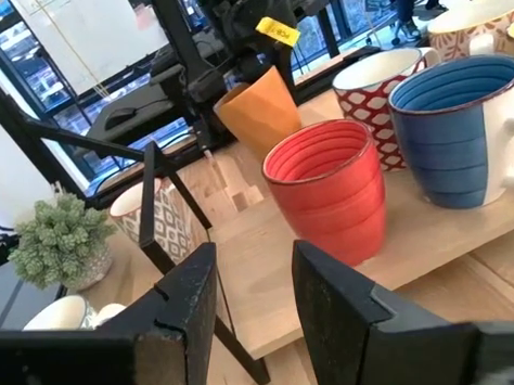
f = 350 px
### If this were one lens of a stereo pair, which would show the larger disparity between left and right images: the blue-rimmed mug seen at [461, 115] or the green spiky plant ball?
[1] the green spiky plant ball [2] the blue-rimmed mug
2

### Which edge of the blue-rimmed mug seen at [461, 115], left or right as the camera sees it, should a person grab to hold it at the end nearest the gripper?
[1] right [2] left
2

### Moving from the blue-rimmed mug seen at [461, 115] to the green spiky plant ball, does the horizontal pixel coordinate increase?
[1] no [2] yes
1

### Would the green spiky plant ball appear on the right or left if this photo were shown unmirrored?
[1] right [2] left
2

